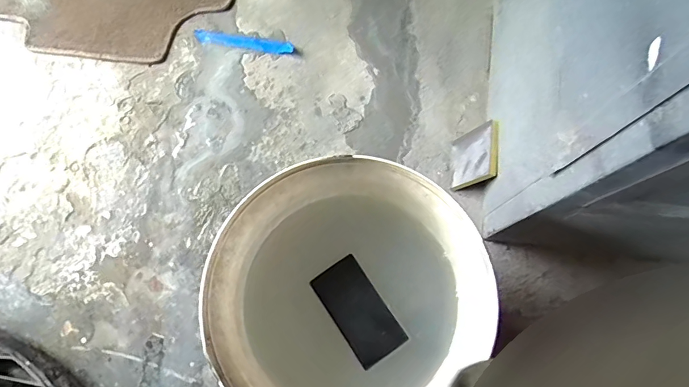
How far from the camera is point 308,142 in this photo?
85.2cm

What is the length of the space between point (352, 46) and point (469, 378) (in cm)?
74.4

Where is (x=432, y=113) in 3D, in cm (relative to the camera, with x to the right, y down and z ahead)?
(17.0, -15.4, 83.5)

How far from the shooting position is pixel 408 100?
86.2 cm

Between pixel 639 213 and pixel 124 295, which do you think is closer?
pixel 639 213

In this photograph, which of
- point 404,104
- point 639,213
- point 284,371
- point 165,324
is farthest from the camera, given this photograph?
point 284,371

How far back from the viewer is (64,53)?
3.001 ft

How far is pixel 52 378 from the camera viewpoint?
26.70 inches

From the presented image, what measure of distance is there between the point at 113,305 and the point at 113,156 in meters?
0.290

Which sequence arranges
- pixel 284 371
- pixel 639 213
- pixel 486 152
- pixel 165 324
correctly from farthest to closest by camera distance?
pixel 284 371
pixel 165 324
pixel 486 152
pixel 639 213

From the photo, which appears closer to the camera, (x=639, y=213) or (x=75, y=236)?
(x=639, y=213)

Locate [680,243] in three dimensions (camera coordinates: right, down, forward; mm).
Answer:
(443, 66, 568)

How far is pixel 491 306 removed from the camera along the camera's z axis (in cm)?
44.3

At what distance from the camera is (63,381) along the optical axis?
0.679 m

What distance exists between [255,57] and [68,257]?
52.8 centimetres

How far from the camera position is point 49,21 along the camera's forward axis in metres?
0.928

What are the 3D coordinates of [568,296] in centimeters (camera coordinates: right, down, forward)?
(37.7, 17.4, 72.7)

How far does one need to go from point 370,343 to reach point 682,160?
366 mm

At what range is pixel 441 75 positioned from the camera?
2.737ft

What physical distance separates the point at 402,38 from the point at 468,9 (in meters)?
0.136

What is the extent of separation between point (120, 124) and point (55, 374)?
468 mm

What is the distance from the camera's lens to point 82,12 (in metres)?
0.930

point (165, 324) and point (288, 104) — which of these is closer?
point (165, 324)
